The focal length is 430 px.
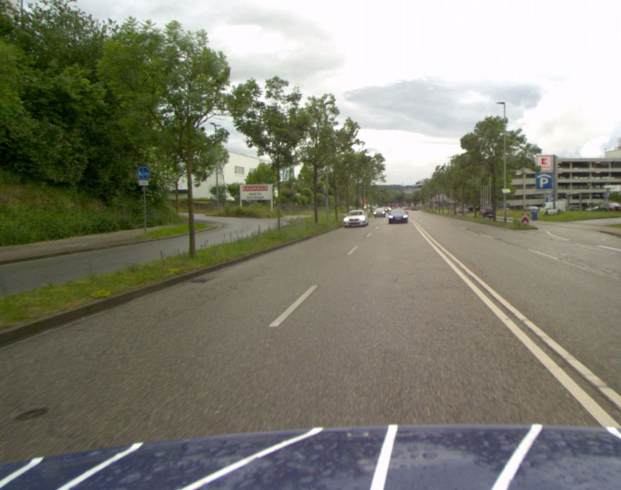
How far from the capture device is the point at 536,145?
35405 millimetres

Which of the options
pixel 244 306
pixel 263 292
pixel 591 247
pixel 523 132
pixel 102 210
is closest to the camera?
pixel 244 306

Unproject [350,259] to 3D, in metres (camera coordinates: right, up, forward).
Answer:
(1.46, -0.47, 14.07)

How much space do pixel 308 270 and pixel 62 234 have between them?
12.6 metres

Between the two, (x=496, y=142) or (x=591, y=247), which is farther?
(x=496, y=142)

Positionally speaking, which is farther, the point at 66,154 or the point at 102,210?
the point at 102,210

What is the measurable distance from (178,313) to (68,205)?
666 inches

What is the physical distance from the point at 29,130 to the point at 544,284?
2119 cm

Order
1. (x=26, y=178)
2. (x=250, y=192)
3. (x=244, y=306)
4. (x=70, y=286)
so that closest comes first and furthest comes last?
(x=244, y=306) < (x=70, y=286) < (x=26, y=178) < (x=250, y=192)

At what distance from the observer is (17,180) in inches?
800

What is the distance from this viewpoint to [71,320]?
7544mm

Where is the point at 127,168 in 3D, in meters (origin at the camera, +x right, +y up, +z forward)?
(-9.20, 4.13, 24.46)

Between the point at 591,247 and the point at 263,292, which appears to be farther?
the point at 591,247

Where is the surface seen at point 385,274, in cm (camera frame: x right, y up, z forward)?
(198, -73, 1056)

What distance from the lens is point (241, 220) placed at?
3612 cm

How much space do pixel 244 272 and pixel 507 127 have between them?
35160 mm

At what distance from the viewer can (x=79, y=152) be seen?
22.8 m

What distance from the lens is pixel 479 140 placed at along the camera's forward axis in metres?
35.7

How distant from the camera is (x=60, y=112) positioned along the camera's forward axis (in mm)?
21337

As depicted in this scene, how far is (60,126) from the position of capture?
21364 mm

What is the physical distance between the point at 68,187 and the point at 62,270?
1180cm

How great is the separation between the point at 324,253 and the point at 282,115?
7.98 metres

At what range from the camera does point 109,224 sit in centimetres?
2348
